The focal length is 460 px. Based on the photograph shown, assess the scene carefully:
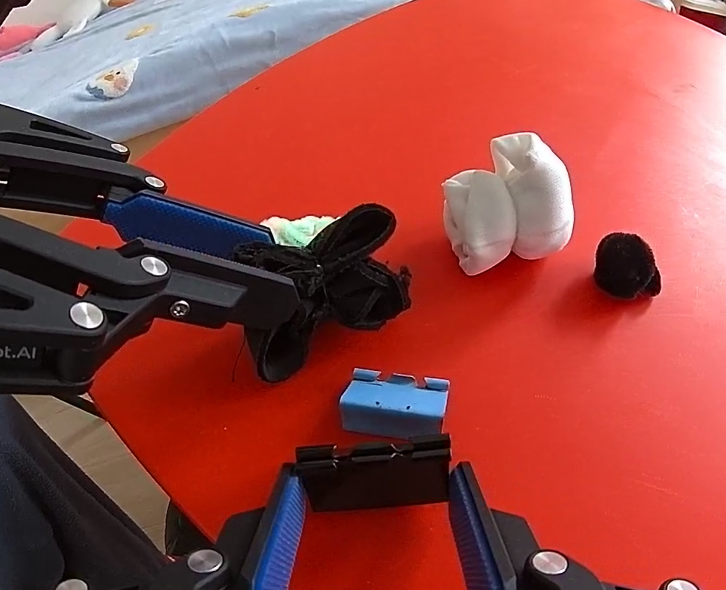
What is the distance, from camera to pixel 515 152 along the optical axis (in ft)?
0.499

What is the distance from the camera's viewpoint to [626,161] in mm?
217

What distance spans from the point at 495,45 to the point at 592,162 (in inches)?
6.60

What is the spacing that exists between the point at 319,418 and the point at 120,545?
0.852 ft

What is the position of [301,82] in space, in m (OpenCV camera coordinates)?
(-0.044, -0.154, 0.303)

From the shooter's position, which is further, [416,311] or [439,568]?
[416,311]

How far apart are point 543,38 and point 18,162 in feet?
1.270

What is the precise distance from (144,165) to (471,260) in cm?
21.8

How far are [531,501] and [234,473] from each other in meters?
0.096

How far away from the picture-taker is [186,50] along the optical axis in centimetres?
54.4

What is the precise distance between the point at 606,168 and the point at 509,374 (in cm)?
14.1

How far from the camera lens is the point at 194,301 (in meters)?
0.110

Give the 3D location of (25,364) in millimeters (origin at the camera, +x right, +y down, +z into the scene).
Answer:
(-63, 10, 67)

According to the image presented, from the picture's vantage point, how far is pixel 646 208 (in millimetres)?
193

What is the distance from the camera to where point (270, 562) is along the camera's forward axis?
74mm

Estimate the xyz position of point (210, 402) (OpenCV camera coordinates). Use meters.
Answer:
(-0.055, 0.038, 0.156)

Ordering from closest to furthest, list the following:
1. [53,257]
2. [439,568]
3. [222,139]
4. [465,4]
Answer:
[53,257]
[439,568]
[222,139]
[465,4]

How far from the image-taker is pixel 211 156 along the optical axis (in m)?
0.256

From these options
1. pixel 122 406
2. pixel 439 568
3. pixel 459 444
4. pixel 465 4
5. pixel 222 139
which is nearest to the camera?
pixel 439 568

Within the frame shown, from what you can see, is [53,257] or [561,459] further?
[561,459]

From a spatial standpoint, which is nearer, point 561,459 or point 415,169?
point 561,459

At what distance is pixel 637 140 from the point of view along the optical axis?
0.752 feet

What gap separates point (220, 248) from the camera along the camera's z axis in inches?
5.90
